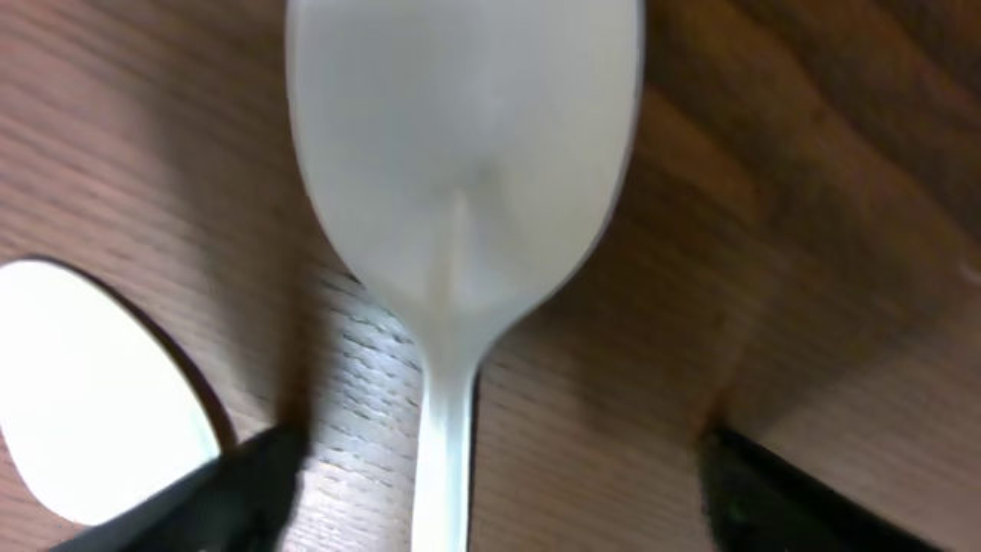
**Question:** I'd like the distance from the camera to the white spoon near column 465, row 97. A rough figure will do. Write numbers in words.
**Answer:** Six centimetres

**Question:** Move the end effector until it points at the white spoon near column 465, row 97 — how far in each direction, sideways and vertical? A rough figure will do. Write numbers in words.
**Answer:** Zero centimetres left and six centimetres up

